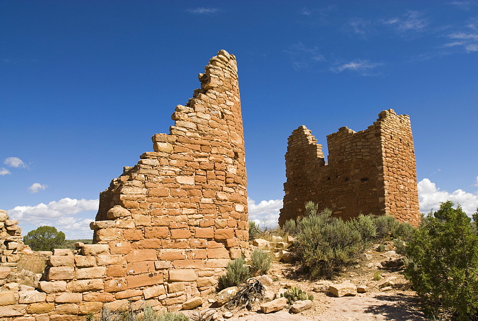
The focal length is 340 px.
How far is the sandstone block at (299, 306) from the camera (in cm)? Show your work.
Edge pixels: (289, 309), (313, 302)
True size ≈ 41.3 cm
Apparent size = √((313 − 289)² + (309 − 302)²) = 25 px
Depth = focal length × true size ÷ apparent size = 340 × 41.3 ÷ 25 = 561.7 cm
